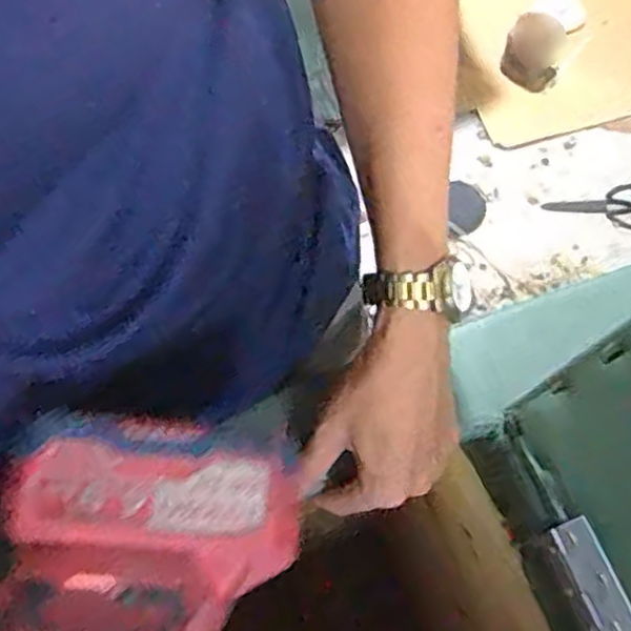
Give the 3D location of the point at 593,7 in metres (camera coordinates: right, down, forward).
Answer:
(0.613, -0.678, 1.609)

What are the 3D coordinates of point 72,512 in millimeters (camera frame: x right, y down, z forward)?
(-95, 77, 298)

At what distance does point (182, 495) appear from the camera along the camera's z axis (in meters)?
0.305

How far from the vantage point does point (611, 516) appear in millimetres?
415

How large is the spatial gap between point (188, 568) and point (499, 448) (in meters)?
0.259

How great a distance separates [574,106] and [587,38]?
0.607 ft

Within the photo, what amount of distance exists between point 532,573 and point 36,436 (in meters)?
0.354

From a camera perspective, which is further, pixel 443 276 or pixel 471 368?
pixel 471 368

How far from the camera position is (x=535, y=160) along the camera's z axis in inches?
57.86

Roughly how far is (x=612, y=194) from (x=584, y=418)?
3.719 feet

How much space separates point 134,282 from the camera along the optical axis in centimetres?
32.1

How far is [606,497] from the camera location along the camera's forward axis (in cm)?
41.7

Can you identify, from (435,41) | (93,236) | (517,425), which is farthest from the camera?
(517,425)

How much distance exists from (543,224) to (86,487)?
1247 millimetres

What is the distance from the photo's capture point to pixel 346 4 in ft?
1.252

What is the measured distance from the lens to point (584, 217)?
140.6 cm

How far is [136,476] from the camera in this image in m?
0.305

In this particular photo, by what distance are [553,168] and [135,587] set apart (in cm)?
135.0

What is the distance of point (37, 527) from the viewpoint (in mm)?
295

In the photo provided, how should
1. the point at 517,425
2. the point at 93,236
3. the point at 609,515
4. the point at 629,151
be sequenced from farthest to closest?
the point at 629,151
the point at 517,425
the point at 609,515
the point at 93,236

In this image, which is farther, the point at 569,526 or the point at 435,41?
the point at 569,526

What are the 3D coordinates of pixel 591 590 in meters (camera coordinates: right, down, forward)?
(0.159, 0.158, 0.431)
